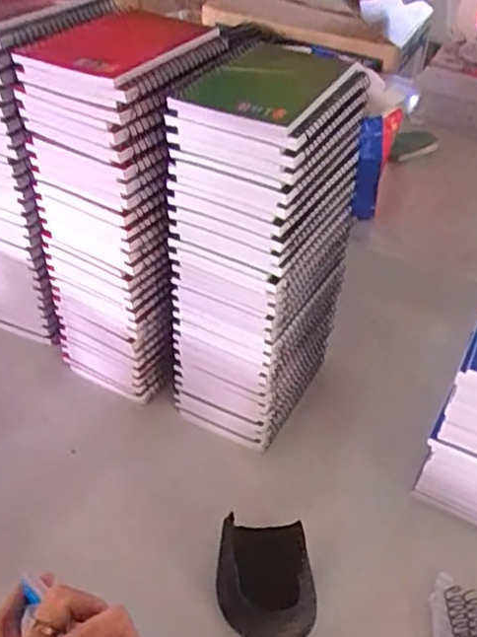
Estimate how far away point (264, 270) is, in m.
0.461
